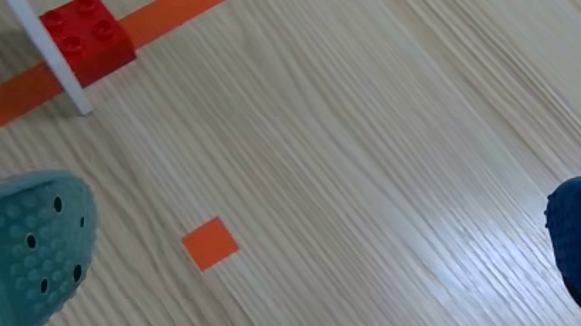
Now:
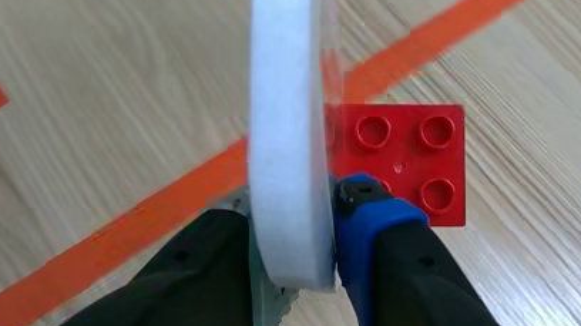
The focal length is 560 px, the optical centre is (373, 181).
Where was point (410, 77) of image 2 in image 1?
out of view
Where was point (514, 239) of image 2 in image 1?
[450, 54]
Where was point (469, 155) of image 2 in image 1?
out of view
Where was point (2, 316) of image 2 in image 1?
[13, 98]
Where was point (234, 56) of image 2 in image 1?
out of view
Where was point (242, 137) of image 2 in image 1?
out of view
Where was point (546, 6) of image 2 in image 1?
out of view
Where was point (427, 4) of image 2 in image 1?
out of view
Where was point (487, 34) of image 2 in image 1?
out of view
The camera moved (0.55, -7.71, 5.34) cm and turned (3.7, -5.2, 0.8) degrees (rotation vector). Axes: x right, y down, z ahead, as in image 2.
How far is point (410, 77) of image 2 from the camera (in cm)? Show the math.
Same point in image 1: out of view, so can't triangulate
Depth ≈ 27.9 cm
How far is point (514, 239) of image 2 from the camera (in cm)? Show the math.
Same point in image 1: (450, 54)
Lens distortion: small
With the camera's turn undone = (450, 54) rotated by (-3.7, 5.2, -0.8) degrees = (500, 88)
Shift in y = 88 - 239 = -151 px
Pixels from centre = 88 - 181 = -93 px
Depth = (focal length · move down - pixels from centre · move ahead) / shift = (560 · (-7.71) - (-93) · 5.34) / (-151) = (-4317.6 - (-496.62)) / (-151) = -3820.98 / (-151) = 25.3 cm
